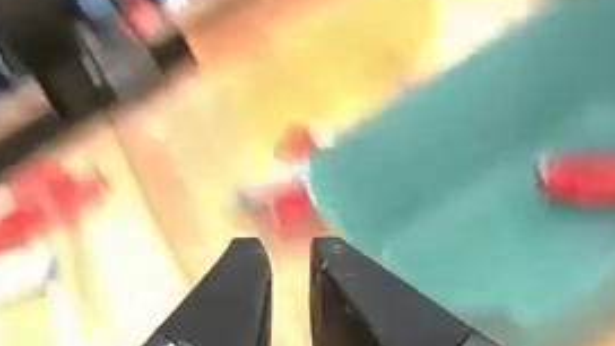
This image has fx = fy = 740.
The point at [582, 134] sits 37.1 cm from the camera.
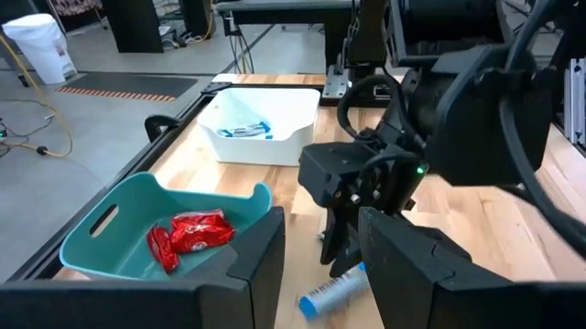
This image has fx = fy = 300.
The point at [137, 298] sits 3.5 cm from the camera.
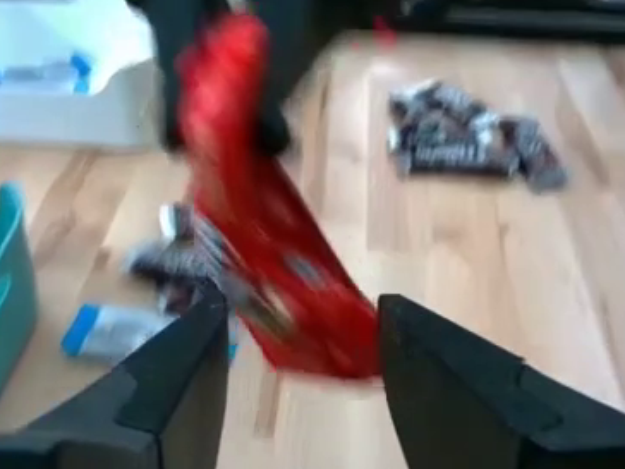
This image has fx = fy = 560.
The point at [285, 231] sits 10.9 cm from the camera.
